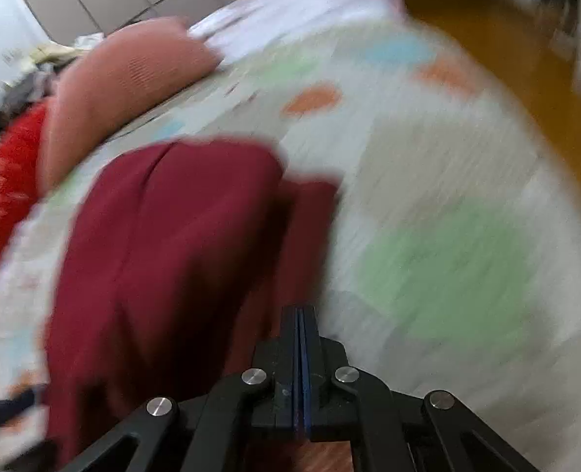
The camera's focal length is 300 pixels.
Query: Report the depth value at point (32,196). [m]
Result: 0.501 meters or so.
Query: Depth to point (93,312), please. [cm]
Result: Maybe 12.6 centimeters.
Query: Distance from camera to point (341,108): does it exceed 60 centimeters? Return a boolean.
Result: false
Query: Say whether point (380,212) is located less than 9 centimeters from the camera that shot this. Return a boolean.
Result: false
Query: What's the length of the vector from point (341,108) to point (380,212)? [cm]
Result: approx 12.3 centimeters
